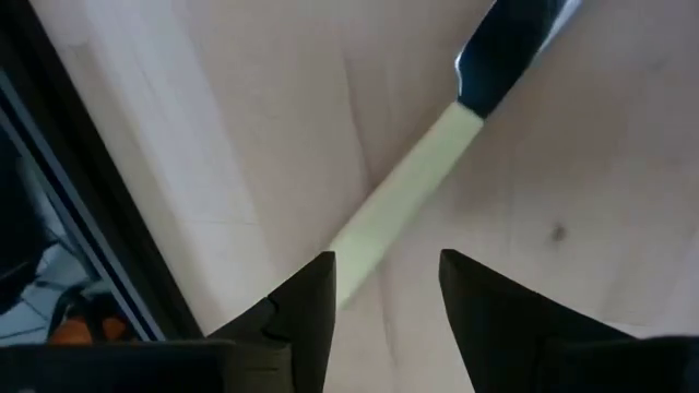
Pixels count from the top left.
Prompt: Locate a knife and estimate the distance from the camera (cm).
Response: (426, 163), 10.4 centimetres

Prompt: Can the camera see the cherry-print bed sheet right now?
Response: no

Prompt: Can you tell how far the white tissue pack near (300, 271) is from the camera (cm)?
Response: not visible

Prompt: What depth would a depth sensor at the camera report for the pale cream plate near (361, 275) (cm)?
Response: not in the image

